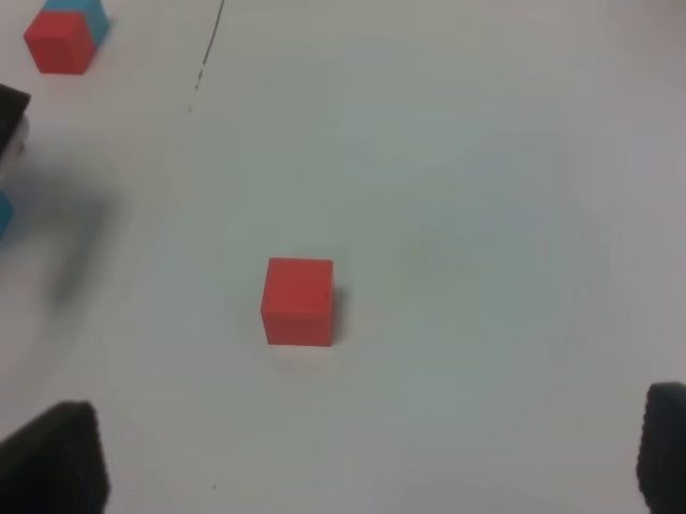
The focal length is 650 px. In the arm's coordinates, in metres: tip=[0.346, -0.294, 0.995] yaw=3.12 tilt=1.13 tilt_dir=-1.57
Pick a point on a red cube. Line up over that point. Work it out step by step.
Red cube: pixel (297, 301)
Going straight down, the gripper lands: below the image
Error right in the image ≈ -0.032 m
Error up in the image ≈ 0.180 m
Image right, in the arm's axes = (cos(yaw), sin(yaw)) = (cos(3.12), sin(3.12)) = (-1.000, 0.022)
Image up, in the arm's axes = (-sin(yaw), cos(yaw)) = (-0.022, -1.000)
Move = error right · image right + error up · image up = -0.032 · (-1.000, 0.022) + 0.180 · (-0.022, -1.000) = (0.028, -0.181) m
New position = tip + move = (0.346, -0.294) + (0.028, -0.181) = (0.374, -0.475) m
Length of the move = √(0.028² + (-0.181)²) = 0.183 m
Lined up to begin with (within 0.02 m)? 0.183 ≥ 0.02, so no
